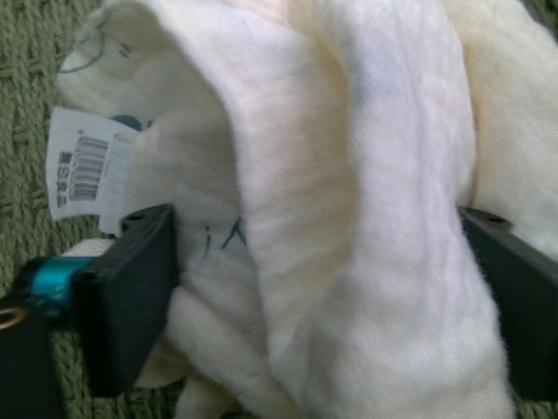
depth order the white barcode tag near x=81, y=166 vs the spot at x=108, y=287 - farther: The white barcode tag near x=81, y=166.
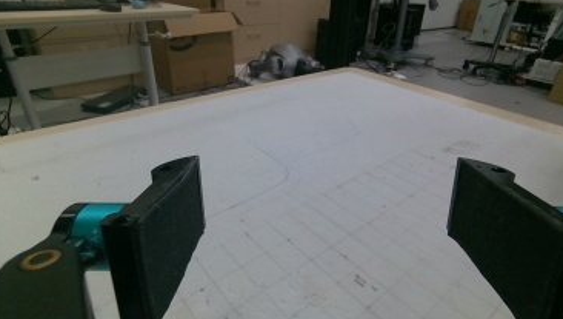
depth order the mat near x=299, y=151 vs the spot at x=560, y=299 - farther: The mat near x=299, y=151.
